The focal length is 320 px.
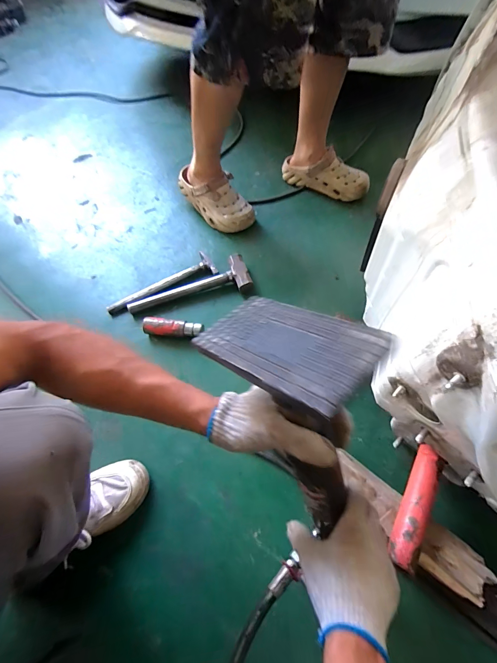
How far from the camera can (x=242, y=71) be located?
639 mm

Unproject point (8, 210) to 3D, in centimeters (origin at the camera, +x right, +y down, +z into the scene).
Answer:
(-84.7, -42.7, 111.6)

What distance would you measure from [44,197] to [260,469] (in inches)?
47.56

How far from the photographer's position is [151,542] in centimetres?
55.3

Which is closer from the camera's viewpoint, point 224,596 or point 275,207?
point 224,596

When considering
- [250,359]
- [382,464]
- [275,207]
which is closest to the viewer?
[250,359]

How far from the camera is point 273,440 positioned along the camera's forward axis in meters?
0.297

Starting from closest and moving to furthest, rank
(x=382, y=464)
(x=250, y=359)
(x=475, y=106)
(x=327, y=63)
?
(x=250, y=359)
(x=475, y=106)
(x=382, y=464)
(x=327, y=63)

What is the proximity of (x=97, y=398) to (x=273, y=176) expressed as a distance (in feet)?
3.225

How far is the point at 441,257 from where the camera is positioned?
337 mm

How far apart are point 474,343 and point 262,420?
21.2cm

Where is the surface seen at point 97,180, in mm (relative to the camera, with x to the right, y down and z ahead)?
(-571, -571, 1193)

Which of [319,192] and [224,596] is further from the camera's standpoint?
[319,192]

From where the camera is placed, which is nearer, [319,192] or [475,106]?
[475,106]

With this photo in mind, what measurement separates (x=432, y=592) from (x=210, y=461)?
16.40 inches

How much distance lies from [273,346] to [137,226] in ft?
2.966

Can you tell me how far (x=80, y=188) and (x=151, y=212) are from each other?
368mm

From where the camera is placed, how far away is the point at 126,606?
51.0 cm

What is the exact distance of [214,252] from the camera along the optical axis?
0.924 meters

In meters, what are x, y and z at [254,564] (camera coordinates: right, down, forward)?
(0.010, 0.391, 0.531)

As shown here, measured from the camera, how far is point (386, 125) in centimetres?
110.6

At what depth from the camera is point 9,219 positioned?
110.8cm

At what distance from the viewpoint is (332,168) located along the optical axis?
0.970 metres
